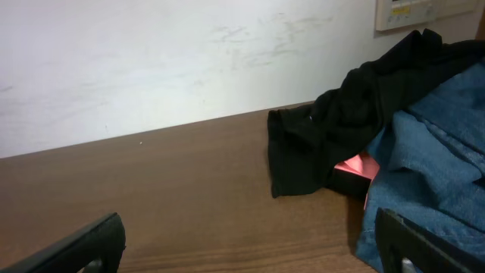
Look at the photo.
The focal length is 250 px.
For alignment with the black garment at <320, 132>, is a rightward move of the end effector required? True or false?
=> true
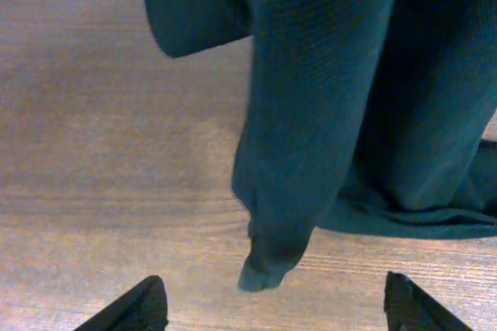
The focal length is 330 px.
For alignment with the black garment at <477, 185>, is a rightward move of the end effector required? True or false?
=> true
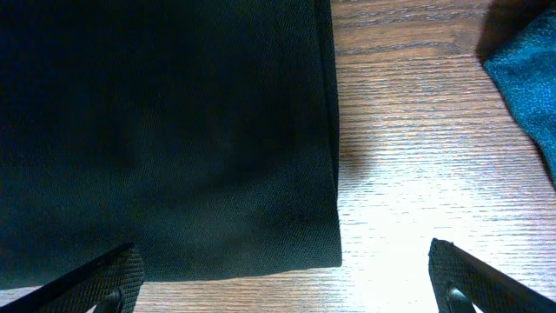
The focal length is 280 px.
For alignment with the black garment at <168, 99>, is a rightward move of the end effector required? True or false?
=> false
